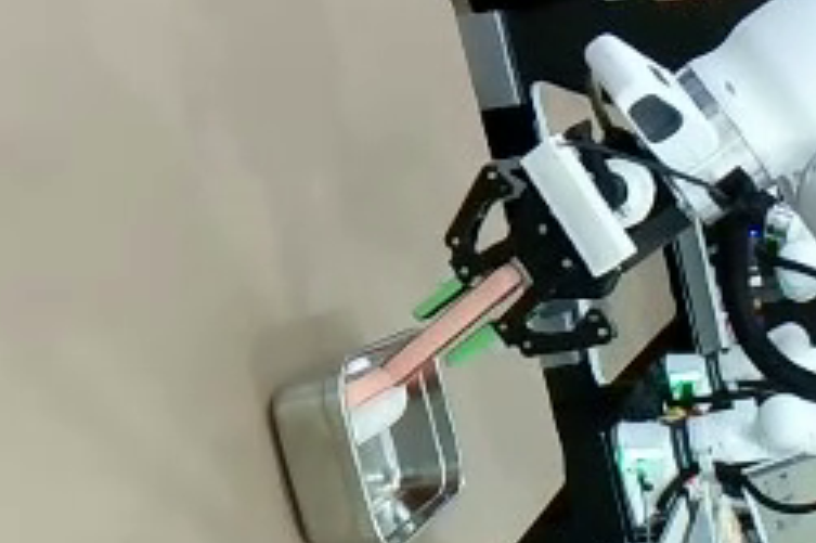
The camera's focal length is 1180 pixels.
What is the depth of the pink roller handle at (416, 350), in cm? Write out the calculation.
Real size ~ 13.7 cm
Edge pixels: (346, 404), (522, 271)
Size in the image = sqrt((522 - 346)**2 + (404 - 271)**2) = 221 px
Distance from the camera = focal length * real size / size in the image = 1180 * 13.7 / 221 = 73.1 cm
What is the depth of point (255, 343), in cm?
72.5
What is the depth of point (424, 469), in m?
0.871
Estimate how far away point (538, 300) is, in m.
0.726
